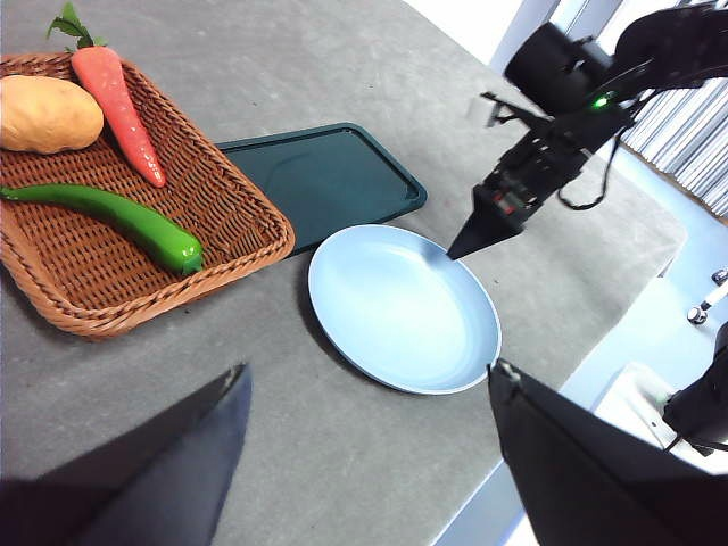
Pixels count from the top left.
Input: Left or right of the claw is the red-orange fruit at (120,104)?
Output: left
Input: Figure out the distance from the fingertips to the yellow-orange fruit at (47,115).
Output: 42.3 cm
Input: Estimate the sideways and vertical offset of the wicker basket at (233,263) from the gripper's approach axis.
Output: 10.3 cm to the left; 5.5 cm down
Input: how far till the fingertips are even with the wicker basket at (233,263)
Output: 24.6 cm
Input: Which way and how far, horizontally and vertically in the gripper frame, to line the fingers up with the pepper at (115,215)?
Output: 20.2 cm to the left; 2.8 cm down
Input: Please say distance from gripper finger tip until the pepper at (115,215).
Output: 34.8 cm
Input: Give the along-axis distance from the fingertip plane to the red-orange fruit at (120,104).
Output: 37.8 cm
